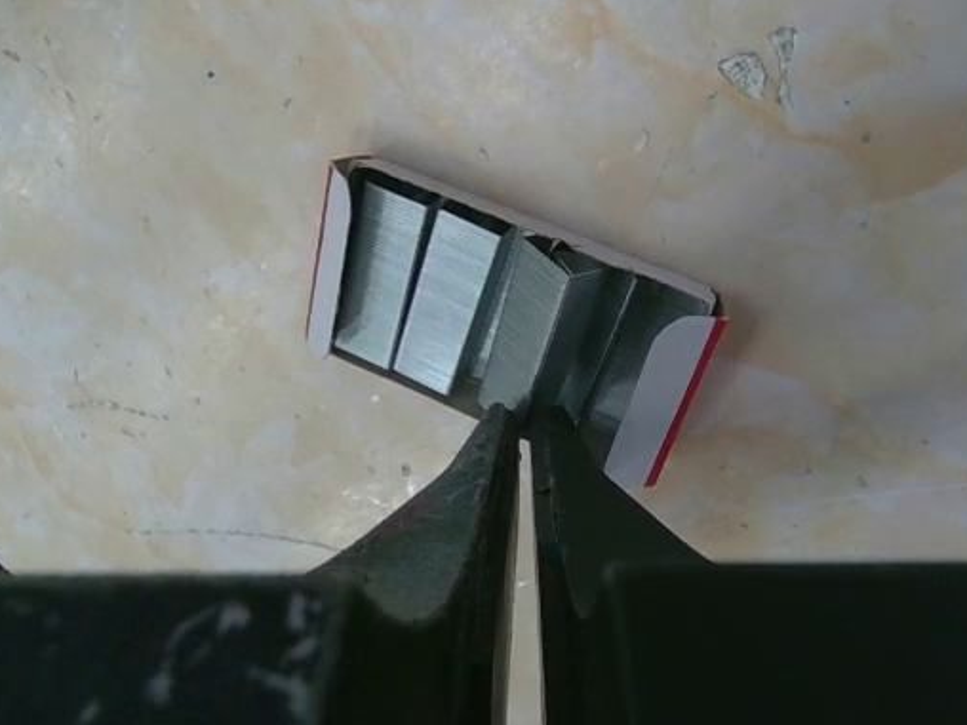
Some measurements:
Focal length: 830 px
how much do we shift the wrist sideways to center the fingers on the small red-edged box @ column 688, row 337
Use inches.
1.1 in to the right.
